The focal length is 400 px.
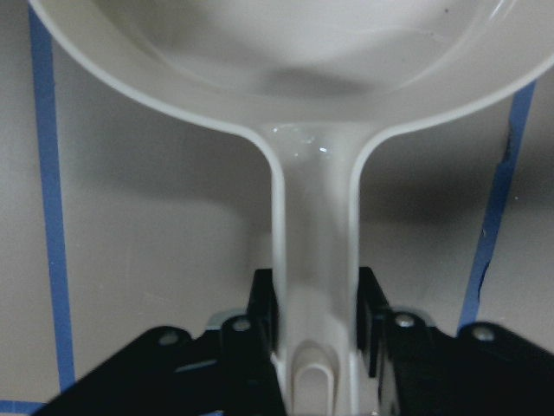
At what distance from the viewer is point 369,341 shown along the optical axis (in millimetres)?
122

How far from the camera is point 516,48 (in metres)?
0.15

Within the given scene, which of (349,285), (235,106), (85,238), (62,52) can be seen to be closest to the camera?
(349,285)

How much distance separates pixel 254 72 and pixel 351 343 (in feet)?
0.40

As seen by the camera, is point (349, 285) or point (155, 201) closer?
point (349, 285)

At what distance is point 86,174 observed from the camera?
21.6 centimetres

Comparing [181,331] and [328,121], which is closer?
[181,331]

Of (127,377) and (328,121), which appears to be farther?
(328,121)

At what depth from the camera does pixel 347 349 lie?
146 mm

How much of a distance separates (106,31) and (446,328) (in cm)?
23.3

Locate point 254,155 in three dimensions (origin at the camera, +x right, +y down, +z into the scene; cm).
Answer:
(-1.4, -2.8, 21.5)

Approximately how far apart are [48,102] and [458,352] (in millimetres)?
217

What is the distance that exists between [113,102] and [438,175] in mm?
178

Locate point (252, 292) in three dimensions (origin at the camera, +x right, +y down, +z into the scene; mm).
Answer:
(-9, 28, 133)

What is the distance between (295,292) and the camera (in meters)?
0.15

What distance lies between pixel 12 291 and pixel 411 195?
232 millimetres

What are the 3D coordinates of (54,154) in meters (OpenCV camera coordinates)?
(-0.121, -0.028, 0.213)

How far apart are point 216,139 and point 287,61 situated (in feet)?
0.19

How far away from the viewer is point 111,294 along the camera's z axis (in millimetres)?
229

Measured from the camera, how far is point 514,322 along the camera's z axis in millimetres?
238

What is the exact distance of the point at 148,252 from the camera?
0.738 ft

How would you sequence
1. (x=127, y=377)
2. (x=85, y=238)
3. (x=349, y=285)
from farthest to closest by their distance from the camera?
1. (x=85, y=238)
2. (x=349, y=285)
3. (x=127, y=377)

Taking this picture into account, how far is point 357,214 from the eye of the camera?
0.15 meters
